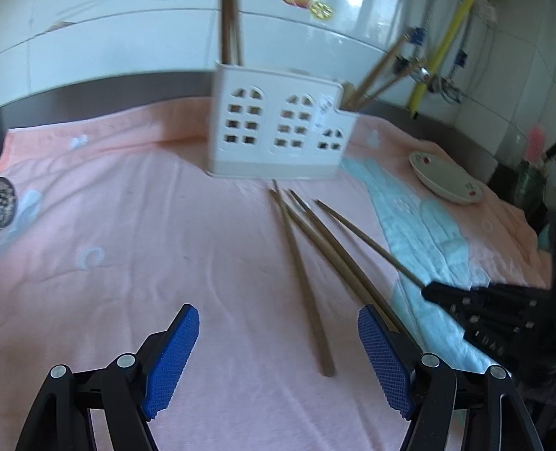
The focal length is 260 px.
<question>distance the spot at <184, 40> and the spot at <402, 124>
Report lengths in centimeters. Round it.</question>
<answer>about 47cm</answer>
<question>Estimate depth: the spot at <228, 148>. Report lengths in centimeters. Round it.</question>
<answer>about 30cm</answer>
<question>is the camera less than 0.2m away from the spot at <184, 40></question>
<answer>no</answer>
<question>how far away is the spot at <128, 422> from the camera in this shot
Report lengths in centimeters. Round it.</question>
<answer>about 4cm</answer>
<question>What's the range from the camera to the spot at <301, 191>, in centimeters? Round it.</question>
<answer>about 33cm</answer>
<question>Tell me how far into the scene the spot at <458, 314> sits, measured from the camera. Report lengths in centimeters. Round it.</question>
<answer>about 16cm</answer>
